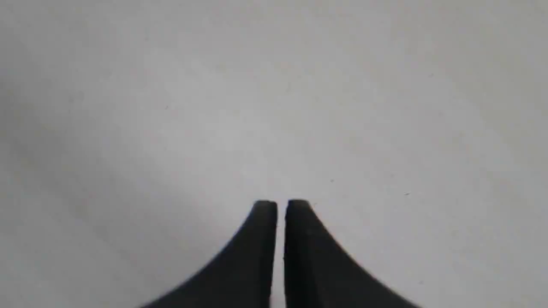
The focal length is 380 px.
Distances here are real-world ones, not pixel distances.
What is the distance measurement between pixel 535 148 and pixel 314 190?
0.859ft

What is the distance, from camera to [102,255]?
12.83 inches

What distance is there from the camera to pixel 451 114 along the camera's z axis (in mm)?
413

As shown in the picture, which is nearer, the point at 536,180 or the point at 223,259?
the point at 223,259

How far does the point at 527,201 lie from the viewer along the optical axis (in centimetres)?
41.6

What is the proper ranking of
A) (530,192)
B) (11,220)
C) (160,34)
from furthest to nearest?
(530,192), (160,34), (11,220)

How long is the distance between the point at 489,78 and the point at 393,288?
253 mm

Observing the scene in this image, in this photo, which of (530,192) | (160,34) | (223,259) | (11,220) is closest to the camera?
(223,259)

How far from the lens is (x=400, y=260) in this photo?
0.38 metres

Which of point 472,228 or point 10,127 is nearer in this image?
point 10,127

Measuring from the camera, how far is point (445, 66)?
1.380 feet

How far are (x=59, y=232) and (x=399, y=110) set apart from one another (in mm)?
339

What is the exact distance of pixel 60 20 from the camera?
346 millimetres

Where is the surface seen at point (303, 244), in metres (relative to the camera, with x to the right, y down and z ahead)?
(0.007, 0.023, 0.088)

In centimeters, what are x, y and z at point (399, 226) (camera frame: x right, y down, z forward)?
(12.5, 8.2, 38.3)

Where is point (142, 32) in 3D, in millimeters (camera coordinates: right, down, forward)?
(-122, -105, 359)

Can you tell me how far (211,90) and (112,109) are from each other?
8.9cm

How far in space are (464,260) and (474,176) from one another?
87 millimetres

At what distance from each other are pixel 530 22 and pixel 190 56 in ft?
1.30

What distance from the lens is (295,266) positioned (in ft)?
0.29

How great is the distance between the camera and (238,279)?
71 mm

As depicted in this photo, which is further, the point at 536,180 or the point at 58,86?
the point at 536,180

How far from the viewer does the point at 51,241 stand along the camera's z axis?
320mm
